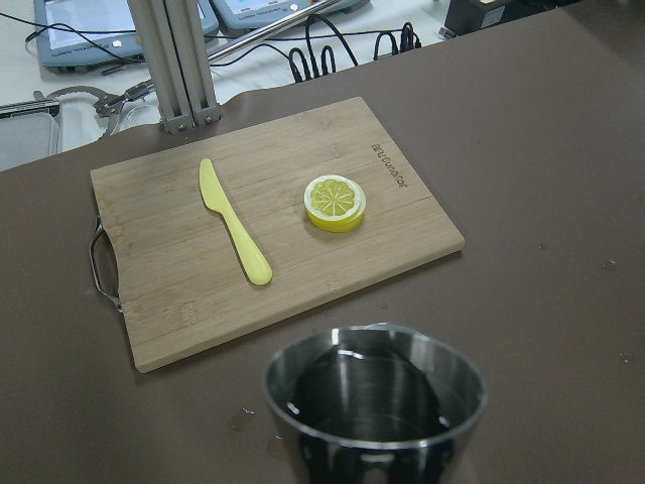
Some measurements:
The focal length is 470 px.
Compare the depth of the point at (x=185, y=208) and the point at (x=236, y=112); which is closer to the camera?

The point at (x=185, y=208)

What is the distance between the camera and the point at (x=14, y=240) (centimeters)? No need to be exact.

~48cm

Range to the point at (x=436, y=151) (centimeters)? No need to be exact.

~56cm

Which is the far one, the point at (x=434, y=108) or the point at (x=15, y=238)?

The point at (x=434, y=108)

